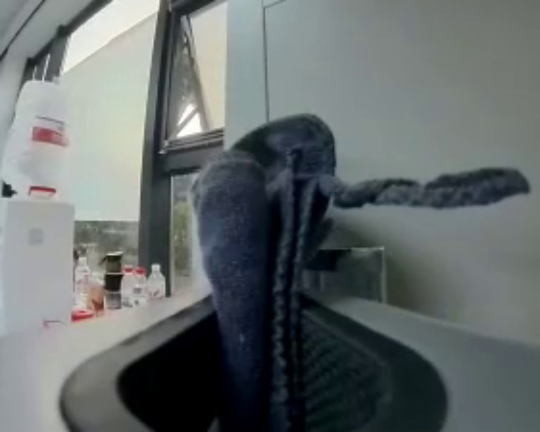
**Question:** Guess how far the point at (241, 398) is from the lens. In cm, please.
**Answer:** 9.4 centimeters

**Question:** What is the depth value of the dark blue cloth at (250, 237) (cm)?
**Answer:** 9.3 centimeters

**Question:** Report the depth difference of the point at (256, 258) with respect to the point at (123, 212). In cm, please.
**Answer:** -131.0 centimeters

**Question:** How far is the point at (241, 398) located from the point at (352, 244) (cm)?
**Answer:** 7.8 centimeters

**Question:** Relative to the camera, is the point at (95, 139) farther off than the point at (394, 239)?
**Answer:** yes

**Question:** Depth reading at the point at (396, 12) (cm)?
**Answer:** 11.8 centimeters

